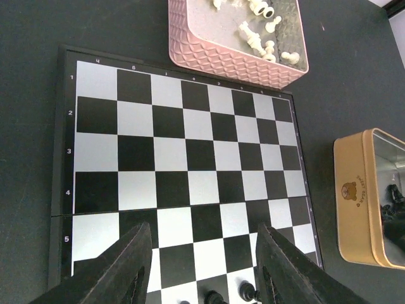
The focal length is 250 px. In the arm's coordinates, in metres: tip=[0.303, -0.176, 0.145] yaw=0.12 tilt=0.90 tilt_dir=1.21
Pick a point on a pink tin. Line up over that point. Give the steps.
Pink tin: pixel (221, 60)
Going straight down, the gripper lands at: (129, 236)
Offset right in the image ≈ 0.076 m
Offset up in the image ≈ 0.184 m
Image right, in the arm's axes = (cos(yaw), sin(yaw)) = (cos(0.12), sin(0.12)) = (0.993, 0.120)
Image up, in the arm's axes = (-sin(yaw), cos(yaw)) = (-0.120, 0.993)
Move = offset right * image right + offset up * image up = 0.076 * (0.993, 0.120) + 0.184 * (-0.120, 0.993) = (0.053, 0.192) m
New position = tip + move = (0.303, -0.176) + (0.053, 0.192) = (0.356, 0.016) m
Distance to move = sqrt(0.053^2 + 0.192^2) = 0.199 m
Lined up before moving (within 0.02 m)? 0.199 >= 0.02, so no
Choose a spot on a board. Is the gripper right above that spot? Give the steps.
Board: pixel (190, 152)
Going straight down, the gripper lands at: (129, 236)
Offset right in the image ≈ 0.049 m
Offset up in the image ≈ 0.078 m
Image right, in the arm's axes = (cos(yaw), sin(yaw)) = (cos(0.12), sin(0.12)) = (0.993, 0.120)
Image up, in the arm's axes = (-sin(yaw), cos(yaw)) = (-0.120, 0.993)
Move = offset right * image right + offset up * image up = 0.049 * (0.993, 0.120) + 0.078 * (-0.120, 0.993) = (0.039, 0.083) m
New position = tip + move = (0.303, -0.176) + (0.039, 0.083) = (0.342, -0.093) m
Distance to move = sqrt(0.039^2 + 0.083^2) = 0.092 m
Lined up (within 0.02 m)? 0.092 >= 0.02, so no
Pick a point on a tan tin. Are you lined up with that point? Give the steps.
Tan tin: pixel (357, 209)
Going straight down, the gripper lands at: (129, 236)
Offset right in the image ≈ 0.286 m
Offset up in the image ≈ 0.035 m
Image right, in the arm's axes = (cos(yaw), sin(yaw)) = (cos(0.12), sin(0.12)) = (0.993, 0.120)
Image up, in the arm's axes = (-sin(yaw), cos(yaw)) = (-0.120, 0.993)
Move = offset right * image right + offset up * image up = 0.286 * (0.993, 0.120) + 0.035 * (-0.120, 0.993) = (0.280, 0.069) m
New position = tip + move = (0.303, -0.176) + (0.280, 0.069) = (0.583, -0.107) m
Distance to move = sqrt(0.280^2 + 0.069^2) = 0.288 m
Lined up (within 0.02 m)? 0.288 >= 0.02, so no
